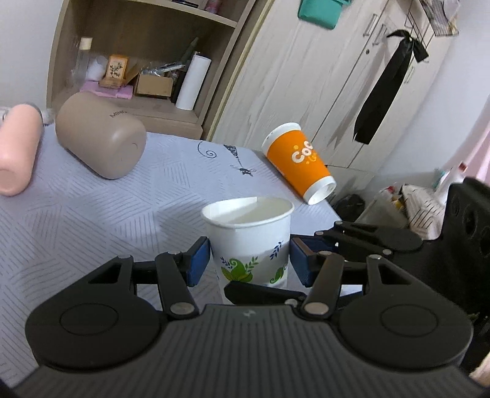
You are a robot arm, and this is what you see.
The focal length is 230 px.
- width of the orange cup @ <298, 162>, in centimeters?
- The orange cup @ <298, 162>: about 7.2 centimeters.
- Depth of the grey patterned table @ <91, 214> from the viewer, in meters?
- Estimated at 0.185 meters.
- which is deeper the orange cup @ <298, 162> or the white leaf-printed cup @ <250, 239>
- The orange cup is further.
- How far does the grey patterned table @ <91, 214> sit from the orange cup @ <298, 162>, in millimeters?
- About 308 millimeters apart.
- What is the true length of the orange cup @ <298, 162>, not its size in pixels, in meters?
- 0.152 meters end to end.
